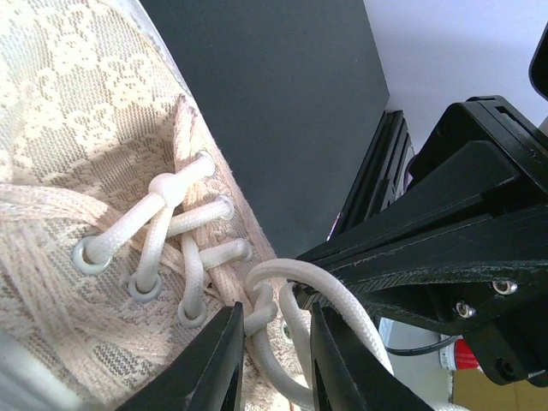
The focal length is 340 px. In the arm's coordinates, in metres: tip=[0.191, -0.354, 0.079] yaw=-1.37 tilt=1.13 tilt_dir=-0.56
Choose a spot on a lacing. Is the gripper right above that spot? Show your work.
Lacing: at (94, 252)
Going straight down, the gripper lands at: (265, 323)
Gap right in the picture ≈ -0.043 m
Gap up in the picture ≈ 0.016 m
Picture right, in the arm's axes = (cos(yaw), sin(yaw)) = (cos(-1.37), sin(-1.37)) = (0.199, -0.980)
Picture up, in the arm's axes = (-sin(yaw), cos(yaw)) = (0.980, 0.199)
Move = gap right * picture right + gap up * picture up = -0.043 * (0.199, -0.980) + 0.016 * (0.980, 0.199) = (0.007, 0.045) m
New position = tip + move = (0.191, -0.354) + (0.007, 0.045) = (0.198, -0.309) m
Distance to move = sqrt(0.007^2 + 0.045^2) = 0.046 m
Lined up (within 0.02 m)? 0.046 >= 0.02, so no
